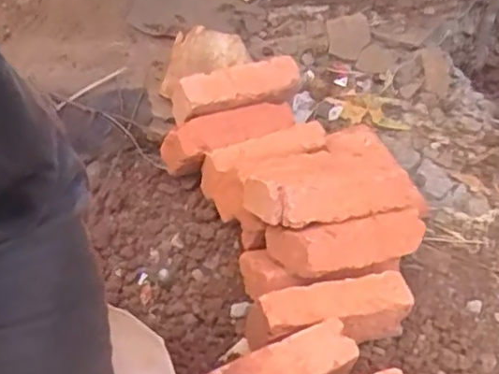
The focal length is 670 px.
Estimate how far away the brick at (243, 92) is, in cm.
84.0
